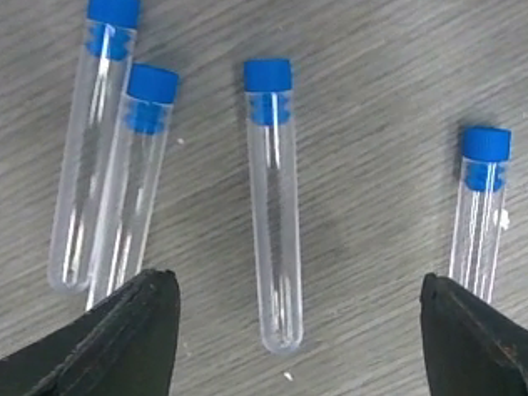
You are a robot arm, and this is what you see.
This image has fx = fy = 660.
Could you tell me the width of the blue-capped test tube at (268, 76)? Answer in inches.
approximately 0.5 inches
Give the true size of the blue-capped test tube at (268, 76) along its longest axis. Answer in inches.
approximately 3.4 inches
